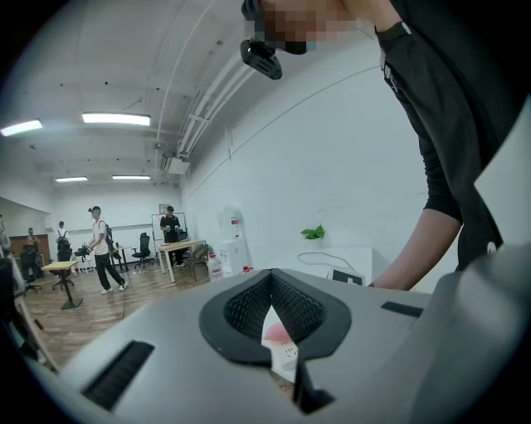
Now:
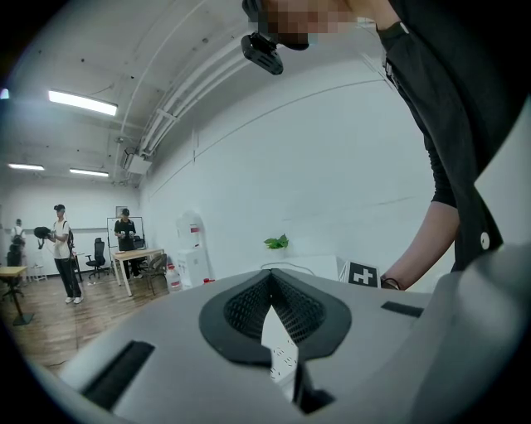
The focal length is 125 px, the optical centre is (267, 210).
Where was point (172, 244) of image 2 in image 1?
[214, 235]
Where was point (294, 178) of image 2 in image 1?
[329, 169]
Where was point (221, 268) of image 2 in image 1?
[259, 257]
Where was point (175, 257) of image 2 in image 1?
[217, 247]
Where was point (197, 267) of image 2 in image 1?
[237, 256]
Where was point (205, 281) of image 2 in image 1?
[244, 268]
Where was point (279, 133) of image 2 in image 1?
[310, 125]
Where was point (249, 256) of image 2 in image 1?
[286, 246]
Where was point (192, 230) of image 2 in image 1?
[232, 222]
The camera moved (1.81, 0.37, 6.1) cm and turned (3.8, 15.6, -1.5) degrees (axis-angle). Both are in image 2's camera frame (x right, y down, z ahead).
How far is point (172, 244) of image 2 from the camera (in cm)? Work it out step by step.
In image 1: (214, 235)
Lens distortion: too large to triangulate
Depth ≈ 200.2 cm
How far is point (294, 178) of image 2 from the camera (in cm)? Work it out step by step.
In image 1: (329, 169)
Lens distortion: small
Without the rotation = (329, 169) rotated by (-3.8, -15.6, 1.5) degrees = (291, 182)
Parallax in y = 182 - 178 = 4 px, too small to triangulate
Depth ≈ 102.6 cm
